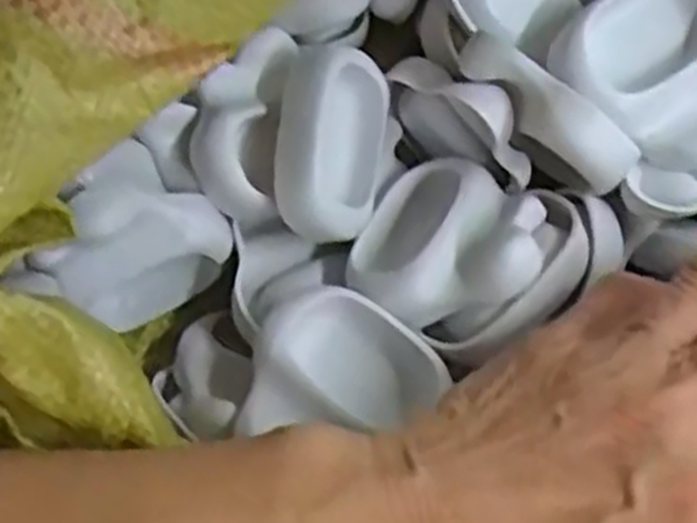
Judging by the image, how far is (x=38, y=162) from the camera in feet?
0.680

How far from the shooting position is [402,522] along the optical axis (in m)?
0.216

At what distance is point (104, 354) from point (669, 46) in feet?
0.647

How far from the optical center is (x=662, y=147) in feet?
0.972

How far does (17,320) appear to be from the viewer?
238 millimetres

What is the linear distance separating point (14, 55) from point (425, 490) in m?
0.133

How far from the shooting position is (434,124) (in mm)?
319

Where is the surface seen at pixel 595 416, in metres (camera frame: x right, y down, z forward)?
(0.060, 0.037, 0.227)

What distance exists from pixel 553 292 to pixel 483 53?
75 millimetres

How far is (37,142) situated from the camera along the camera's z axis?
205 mm

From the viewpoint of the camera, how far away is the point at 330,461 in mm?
230

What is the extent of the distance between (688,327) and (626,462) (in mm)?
44

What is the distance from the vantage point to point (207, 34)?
0.706 ft

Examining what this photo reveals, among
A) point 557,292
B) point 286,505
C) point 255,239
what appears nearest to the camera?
point 286,505

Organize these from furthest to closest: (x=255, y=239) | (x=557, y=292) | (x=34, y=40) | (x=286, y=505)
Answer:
(x=255, y=239) > (x=557, y=292) > (x=286, y=505) > (x=34, y=40)

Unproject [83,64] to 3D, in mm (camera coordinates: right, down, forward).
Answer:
(-56, -42, 204)

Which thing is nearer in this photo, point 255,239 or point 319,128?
point 319,128

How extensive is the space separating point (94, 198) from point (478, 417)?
0.128 m

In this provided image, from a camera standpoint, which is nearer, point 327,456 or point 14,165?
point 14,165

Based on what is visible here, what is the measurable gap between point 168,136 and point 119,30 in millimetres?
114

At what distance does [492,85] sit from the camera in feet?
0.964

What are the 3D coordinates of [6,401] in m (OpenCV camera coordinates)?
(-0.091, 0.037, 0.256)

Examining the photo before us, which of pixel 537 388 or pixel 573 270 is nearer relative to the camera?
pixel 537 388
